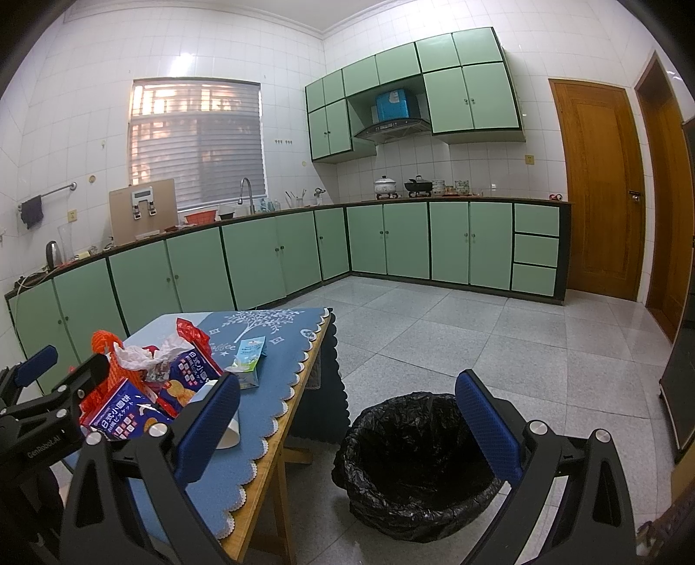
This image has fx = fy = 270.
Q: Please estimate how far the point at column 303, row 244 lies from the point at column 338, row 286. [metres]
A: 0.556 m
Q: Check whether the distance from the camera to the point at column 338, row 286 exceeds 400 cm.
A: No
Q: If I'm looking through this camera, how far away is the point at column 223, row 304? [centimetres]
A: 186.7 cm
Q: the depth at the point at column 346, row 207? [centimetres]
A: 268.5 cm
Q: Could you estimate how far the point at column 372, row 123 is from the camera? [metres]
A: 2.682 m
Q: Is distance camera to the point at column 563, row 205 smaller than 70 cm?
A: No
